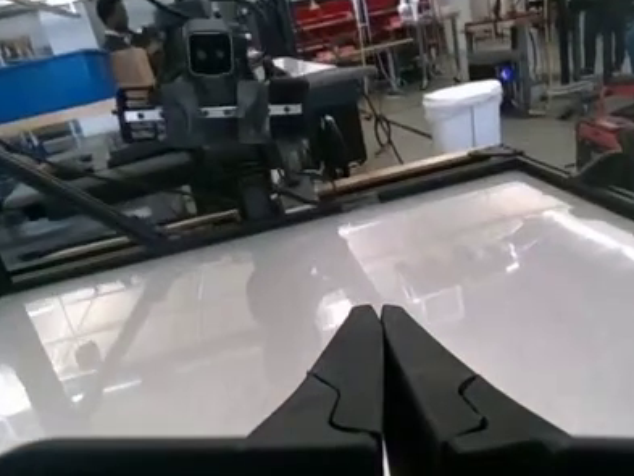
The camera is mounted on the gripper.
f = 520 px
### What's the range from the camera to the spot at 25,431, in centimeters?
40.6cm

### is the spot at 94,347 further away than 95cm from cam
no

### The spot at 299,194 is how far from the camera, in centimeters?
73.6cm

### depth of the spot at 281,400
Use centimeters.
37.5cm

